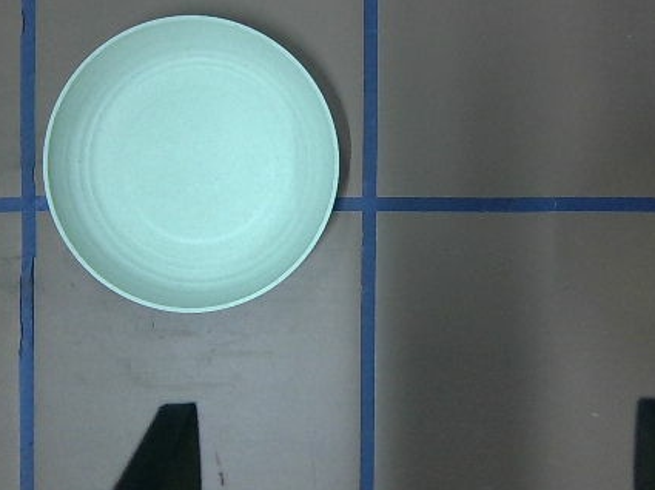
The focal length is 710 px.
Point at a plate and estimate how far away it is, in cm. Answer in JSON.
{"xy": [193, 147], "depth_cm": 50.6}
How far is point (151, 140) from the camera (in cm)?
50.6
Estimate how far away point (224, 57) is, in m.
0.50
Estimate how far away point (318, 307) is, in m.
0.51
